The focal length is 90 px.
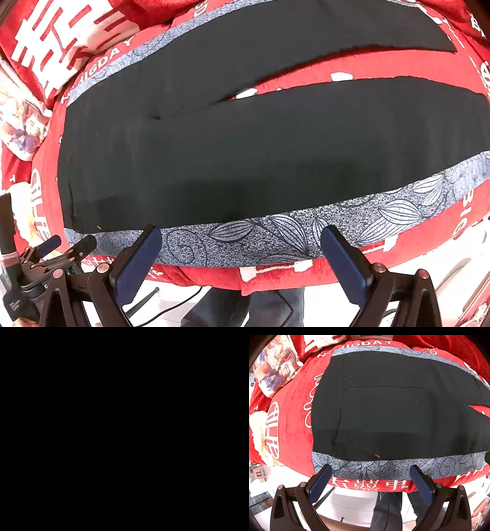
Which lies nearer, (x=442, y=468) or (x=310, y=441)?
(x=442, y=468)

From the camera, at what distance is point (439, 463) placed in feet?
0.44

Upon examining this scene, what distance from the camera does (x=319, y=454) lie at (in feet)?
0.53

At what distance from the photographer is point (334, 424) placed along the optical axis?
0.16m

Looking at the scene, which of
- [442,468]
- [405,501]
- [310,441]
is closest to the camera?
[442,468]

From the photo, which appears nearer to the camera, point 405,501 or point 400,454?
point 400,454

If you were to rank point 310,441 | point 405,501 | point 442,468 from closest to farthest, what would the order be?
point 442,468
point 310,441
point 405,501

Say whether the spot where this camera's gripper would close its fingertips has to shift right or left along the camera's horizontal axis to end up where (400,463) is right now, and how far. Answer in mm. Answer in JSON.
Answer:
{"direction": "right", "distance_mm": 52}

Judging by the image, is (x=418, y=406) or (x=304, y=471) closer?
(x=418, y=406)

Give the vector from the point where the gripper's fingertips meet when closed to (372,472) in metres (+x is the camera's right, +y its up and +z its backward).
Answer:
(0.005, -0.028, -0.021)

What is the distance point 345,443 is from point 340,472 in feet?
0.19

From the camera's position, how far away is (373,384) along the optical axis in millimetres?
157

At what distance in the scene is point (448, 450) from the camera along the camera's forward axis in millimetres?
131

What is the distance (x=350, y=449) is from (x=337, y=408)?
83 mm

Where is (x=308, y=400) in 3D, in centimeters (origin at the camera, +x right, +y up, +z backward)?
(-15.9, 9.4, -18.6)

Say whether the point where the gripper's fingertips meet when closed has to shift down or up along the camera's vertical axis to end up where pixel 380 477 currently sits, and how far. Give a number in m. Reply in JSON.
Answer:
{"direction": "down", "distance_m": 0.038}

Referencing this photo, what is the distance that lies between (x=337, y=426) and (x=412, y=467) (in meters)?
0.14

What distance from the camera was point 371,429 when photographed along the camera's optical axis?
0.15 m

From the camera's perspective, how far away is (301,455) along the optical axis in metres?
0.19

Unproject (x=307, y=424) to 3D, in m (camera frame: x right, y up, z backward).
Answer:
(-0.152, 0.029, -0.187)

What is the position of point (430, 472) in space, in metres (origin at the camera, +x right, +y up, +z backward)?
(0.116, -0.069, -0.139)

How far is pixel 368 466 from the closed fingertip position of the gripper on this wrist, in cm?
2.6

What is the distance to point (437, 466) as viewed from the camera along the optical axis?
13.5cm

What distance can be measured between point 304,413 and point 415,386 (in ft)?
0.87

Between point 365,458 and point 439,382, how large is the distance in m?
0.23

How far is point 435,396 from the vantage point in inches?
5.38

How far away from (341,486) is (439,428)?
0.25m
